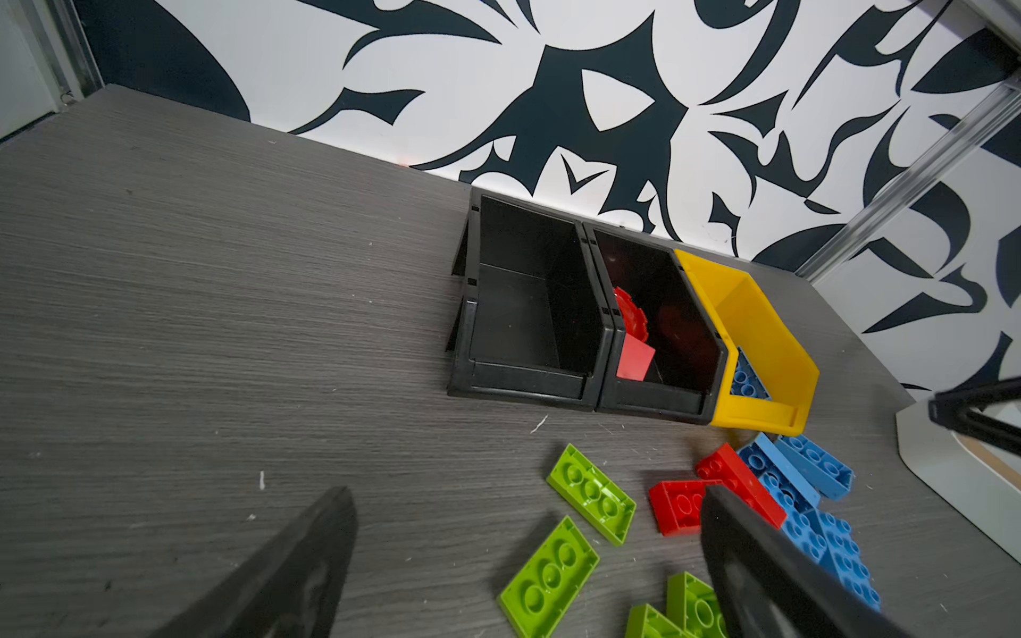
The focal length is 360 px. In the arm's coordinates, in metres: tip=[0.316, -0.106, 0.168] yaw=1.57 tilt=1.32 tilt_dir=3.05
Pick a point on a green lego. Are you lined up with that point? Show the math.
Green lego: pixel (576, 477)
Going straight down, the gripper lands at: (417, 625)
Error right in the picture ≈ 0.100 m
Error up in the picture ≈ 0.084 m
Picture right, in the arm's axes = (cos(yaw), sin(yaw)) = (cos(1.57), sin(1.57)) = (0.001, 1.000)
Picture up, in the arm's axes = (-sin(yaw), cos(yaw)) = (-1.000, 0.001)
Move = error right × picture right + error up × picture up = 0.100 × (0.001, 1.000) + 0.084 × (-1.000, 0.001) = (-0.084, 0.100) m
Target = tip + move = (0.316, -0.106) + (-0.084, 0.100) = (0.232, -0.006) m
Length of the move = √((-0.084)² + 0.100²) = 0.131 m
Lined up (within 0.02 m)? 0.131 ≥ 0.02, so no
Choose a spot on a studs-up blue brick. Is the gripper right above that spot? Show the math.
Studs-up blue brick: pixel (831, 477)
Going straight down, the gripper lands at: (417, 625)
Error right in the picture ≈ 0.364 m
Error up in the picture ≈ 0.112 m
Picture right, in the arm's axes = (cos(yaw), sin(yaw)) = (cos(1.57), sin(1.57)) = (0.001, 1.000)
Picture up, in the arm's axes = (-sin(yaw), cos(yaw)) = (-1.000, 0.001)
Move = error right × picture right + error up × picture up = 0.364 × (0.001, 1.000) + 0.112 × (-1.000, 0.001) = (-0.112, 0.364) m
Target = tip + move = (0.316, -0.106) + (-0.112, 0.364) = (0.204, 0.258) m
Length of the move = √((-0.112)² + 0.364²) = 0.381 m
Lined up (within 0.02 m)? 0.381 ≥ 0.02, so no
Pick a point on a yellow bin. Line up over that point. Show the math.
Yellow bin: pixel (750, 326)
Going straight down, the gripper lands at: (417, 625)
Error right in the picture ≈ 0.331 m
Error up in the picture ≈ 0.265 m
Picture right, in the arm's axes = (cos(yaw), sin(yaw)) = (cos(1.57), sin(1.57)) = (0.001, 1.000)
Picture up, in the arm's axes = (-sin(yaw), cos(yaw)) = (-1.000, 0.001)
Move = error right × picture right + error up × picture up = 0.331 × (0.001, 1.000) + 0.265 × (-1.000, 0.001) = (-0.265, 0.331) m
Target = tip + move = (0.316, -0.106) + (-0.265, 0.331) = (0.051, 0.225) m
Length of the move = √((-0.265)² + 0.331²) = 0.424 m
Lined up already (within 0.02 m)? 0.424 ≥ 0.02, so no
